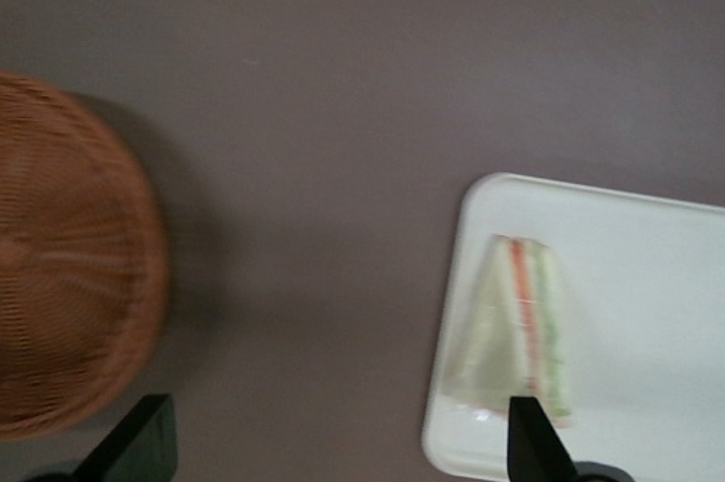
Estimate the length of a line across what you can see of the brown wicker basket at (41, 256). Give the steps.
Physical span ≈ 27.2 cm
Opposite edges: (41, 83), (41, 433)
Span in the image = 433 - 83 = 350 px
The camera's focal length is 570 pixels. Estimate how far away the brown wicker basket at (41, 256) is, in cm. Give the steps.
Distance from the camera = focal length × physical span / span in the image = 570 × 27.2 / 350 = 44.3 cm
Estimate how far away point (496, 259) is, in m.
0.471
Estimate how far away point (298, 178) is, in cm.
47.1
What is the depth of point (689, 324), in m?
0.477
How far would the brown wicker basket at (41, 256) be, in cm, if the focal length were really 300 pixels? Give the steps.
Distance from the camera = focal length × physical span / span in the image = 300 × 27.2 / 350 = 23.3 cm
